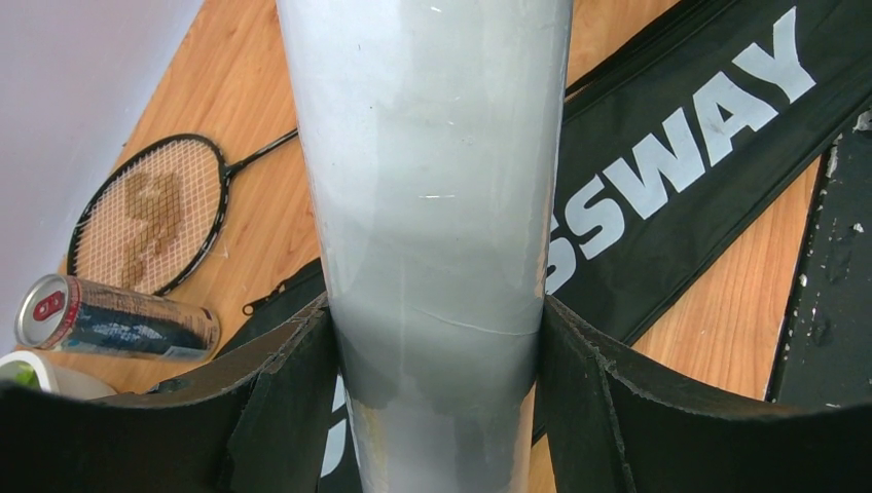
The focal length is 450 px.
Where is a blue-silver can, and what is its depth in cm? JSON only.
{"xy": [119, 318], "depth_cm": 32.8}
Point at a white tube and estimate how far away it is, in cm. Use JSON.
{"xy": [432, 205], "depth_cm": 8.8}
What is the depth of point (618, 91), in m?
0.33
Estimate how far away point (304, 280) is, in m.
0.37
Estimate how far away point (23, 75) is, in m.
0.48
